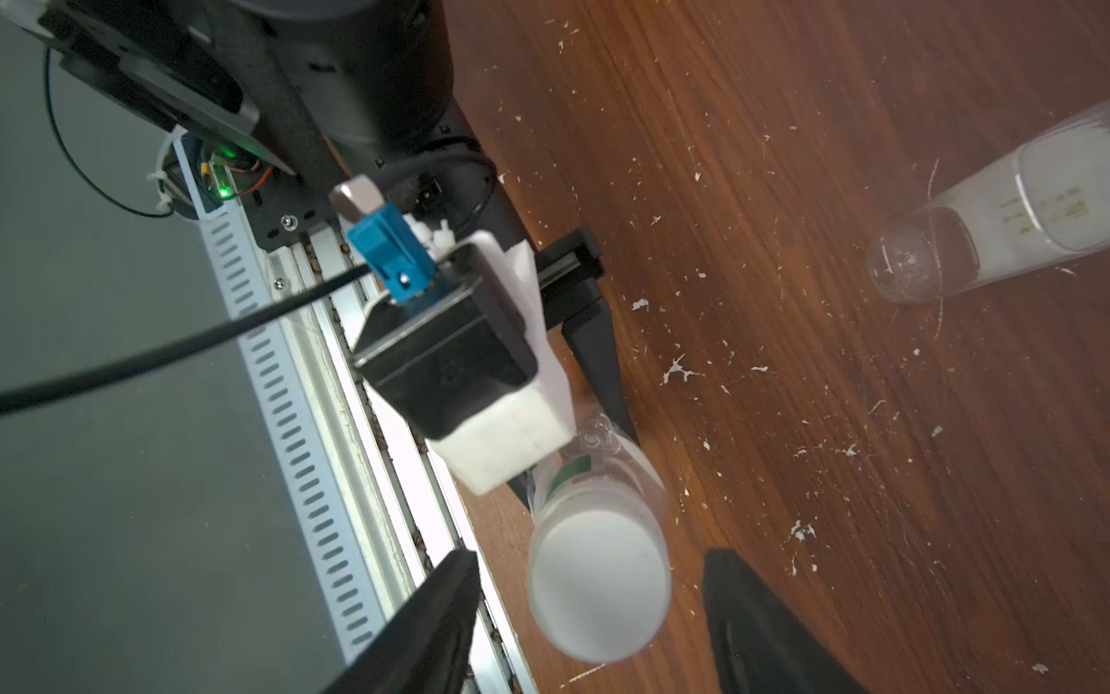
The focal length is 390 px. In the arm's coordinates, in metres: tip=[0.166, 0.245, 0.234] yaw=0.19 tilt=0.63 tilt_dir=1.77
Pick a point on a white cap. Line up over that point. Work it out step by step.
White cap: at (601, 594)
Going straight down, the gripper lands at: (576, 564)
Error right in the image ≈ 0.007 m
Error up in the image ≈ -0.007 m
Image right, in the arm's axes = (cos(yaw), sin(yaw)) = (cos(0.19), sin(0.19)) = (0.982, 0.189)
Image up, in the arm's axes = (-sin(yaw), cos(yaw)) = (-0.189, 0.982)
Move = error right * image right + error up * image up = 0.007 * (0.982, 0.189) + (-0.007) * (-0.189, 0.982) = (0.008, -0.006) m
Target = tip + move = (0.166, 0.245) + (0.008, -0.006) = (0.174, 0.239) m
Length of the move = sqrt(0.008^2 + (-0.006)^2) = 0.010 m
Lined up before moving (within 0.02 m)? 0.010 < 0.02, so yes
